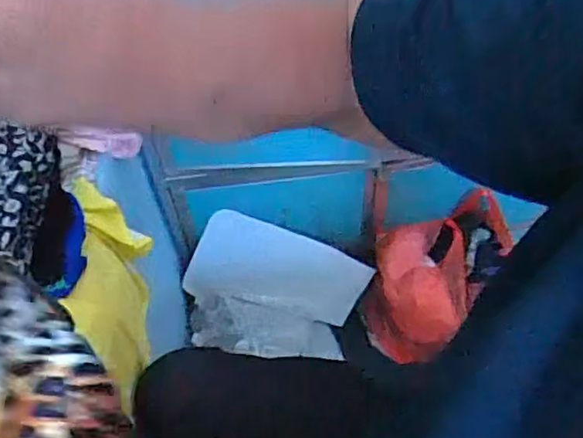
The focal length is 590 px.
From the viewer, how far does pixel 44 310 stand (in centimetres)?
22.7

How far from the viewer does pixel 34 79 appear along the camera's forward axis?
0.238 metres

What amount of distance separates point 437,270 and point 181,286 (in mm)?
491

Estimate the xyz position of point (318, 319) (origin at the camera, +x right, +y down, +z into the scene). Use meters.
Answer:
(0.053, 0.204, 1.226)

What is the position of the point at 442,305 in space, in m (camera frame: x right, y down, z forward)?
(0.273, 0.156, 1.099)

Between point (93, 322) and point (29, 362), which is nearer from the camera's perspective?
point (29, 362)

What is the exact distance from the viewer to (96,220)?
0.732 metres

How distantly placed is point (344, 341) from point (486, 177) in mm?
964

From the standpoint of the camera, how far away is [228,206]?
111.2cm

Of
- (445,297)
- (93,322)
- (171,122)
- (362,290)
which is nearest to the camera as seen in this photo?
(171,122)

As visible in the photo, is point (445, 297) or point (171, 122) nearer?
point (171, 122)

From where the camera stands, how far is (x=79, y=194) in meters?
0.720

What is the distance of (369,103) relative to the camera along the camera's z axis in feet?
1.042

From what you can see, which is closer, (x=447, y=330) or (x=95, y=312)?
(x=95, y=312)

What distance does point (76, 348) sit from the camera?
23.1 cm

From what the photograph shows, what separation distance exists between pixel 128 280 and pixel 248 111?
1.636 ft

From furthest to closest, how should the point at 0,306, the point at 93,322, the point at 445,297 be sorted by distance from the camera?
the point at 445,297 > the point at 93,322 > the point at 0,306

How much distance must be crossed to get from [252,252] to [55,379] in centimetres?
95.3

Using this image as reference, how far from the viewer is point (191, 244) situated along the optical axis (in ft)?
3.739

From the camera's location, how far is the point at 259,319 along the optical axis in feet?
3.982

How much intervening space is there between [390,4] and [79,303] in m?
0.483

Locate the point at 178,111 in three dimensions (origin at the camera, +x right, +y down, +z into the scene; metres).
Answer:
(-0.058, -0.055, 0.297)

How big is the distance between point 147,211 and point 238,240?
188 millimetres
